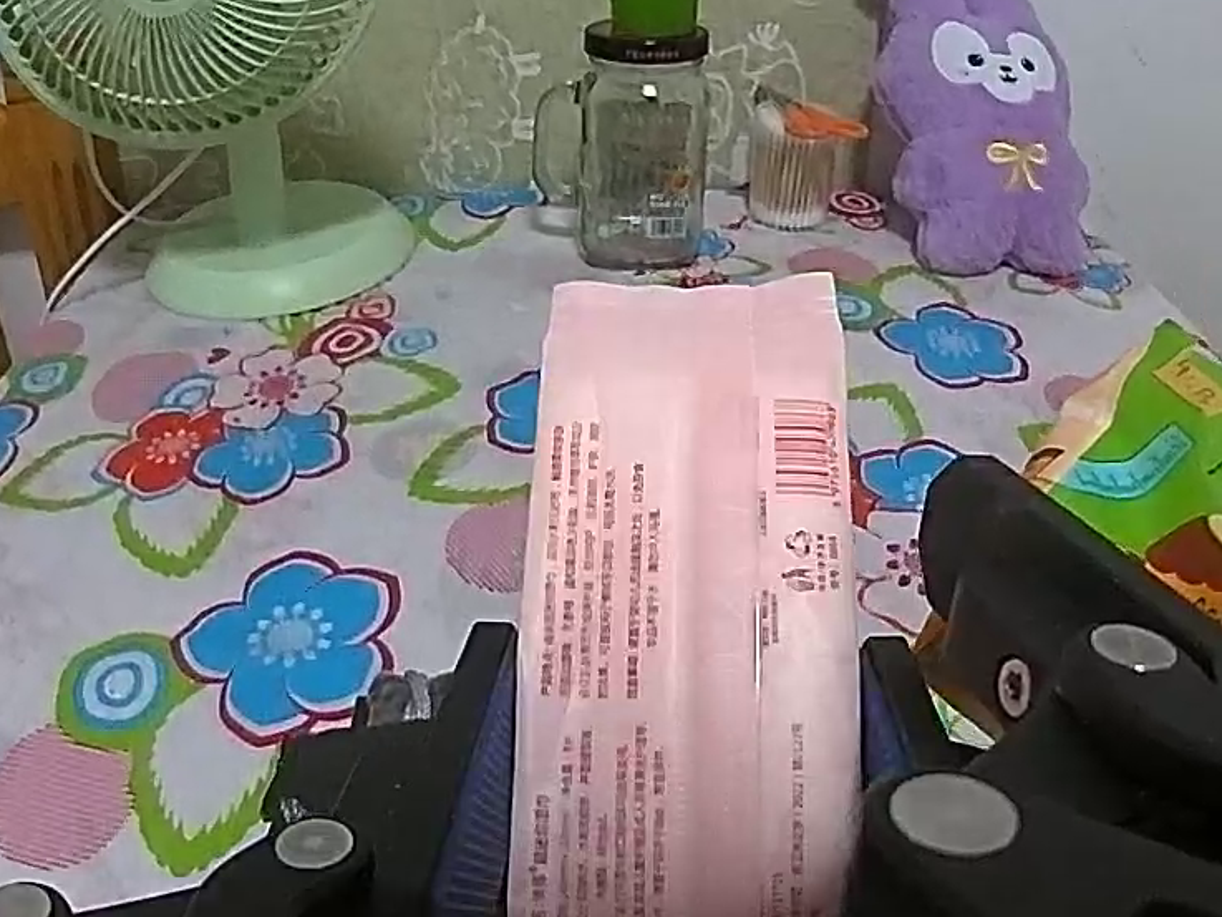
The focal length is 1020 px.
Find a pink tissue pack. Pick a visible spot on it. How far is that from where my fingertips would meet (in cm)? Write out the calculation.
Where the fingertips would meet: at (678, 658), depth ≈ 13.1 cm
Pink tissue pack: at (692, 718), depth ≈ 10.5 cm
Forward = object depth - fingertip depth = 10.5 - 13.1 = -2.6 cm
Right of the fingertips ≈ 0.1 cm
Down from the fingertips ≈ 0.0 cm
Straight-line distance = sqrt(forward^2 + right^2 + down^2) = sqrt((-2.6)^2 + 0.1^2 + 0.0^2) = 2.6 cm
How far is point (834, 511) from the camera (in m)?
0.116
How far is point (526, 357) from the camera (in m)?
0.515
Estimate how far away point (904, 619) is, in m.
0.365
